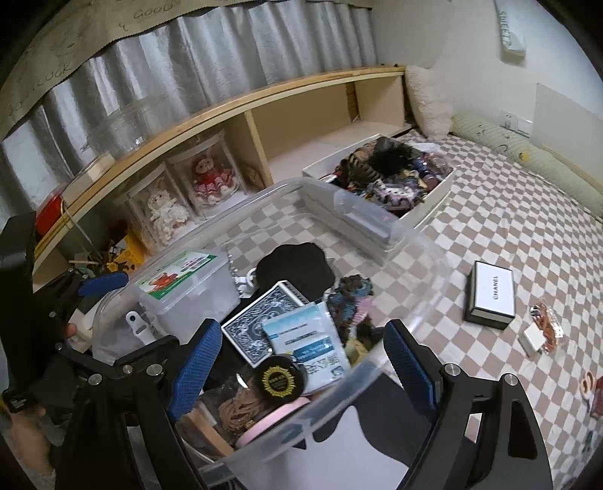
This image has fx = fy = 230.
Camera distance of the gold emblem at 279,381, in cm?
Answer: About 18.6 cm
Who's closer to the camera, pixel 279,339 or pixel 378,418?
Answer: Pixel 279,339
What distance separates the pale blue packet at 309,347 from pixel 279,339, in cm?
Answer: About 3.0 cm
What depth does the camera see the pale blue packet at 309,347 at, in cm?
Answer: About 21.1 cm
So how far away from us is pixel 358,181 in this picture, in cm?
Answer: About 46.0 cm
